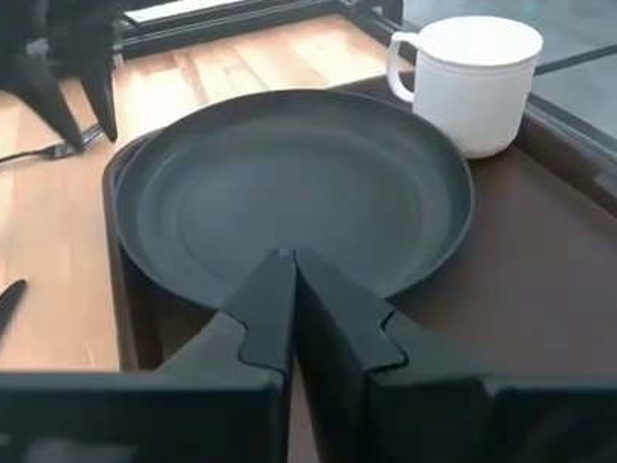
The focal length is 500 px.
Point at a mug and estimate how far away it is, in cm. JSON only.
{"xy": [475, 49], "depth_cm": 36.0}
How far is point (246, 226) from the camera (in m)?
0.372
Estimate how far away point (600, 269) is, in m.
0.304
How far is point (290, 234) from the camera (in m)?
0.360
